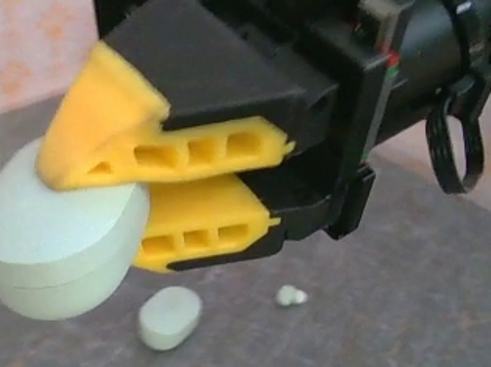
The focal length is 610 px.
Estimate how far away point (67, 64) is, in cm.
85.3
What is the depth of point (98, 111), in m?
0.16
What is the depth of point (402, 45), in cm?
18.4
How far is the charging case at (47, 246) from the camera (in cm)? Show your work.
Physical span ≈ 3.4 cm
Endpoints: (17, 313), (73, 191)
Span in the image = √((73 − 17)² + (313 − 191)²) = 134 px
Depth = focal length × physical span / span in the image = 610 × 3.4 / 134 = 15.5 cm
